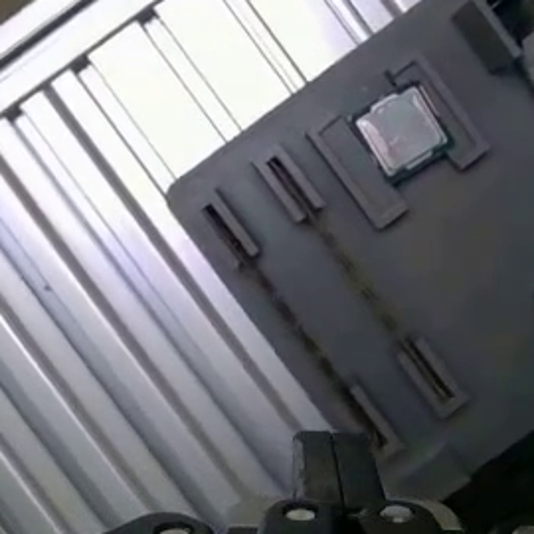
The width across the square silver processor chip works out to 34 mm.
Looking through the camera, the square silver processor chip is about 358 mm away.
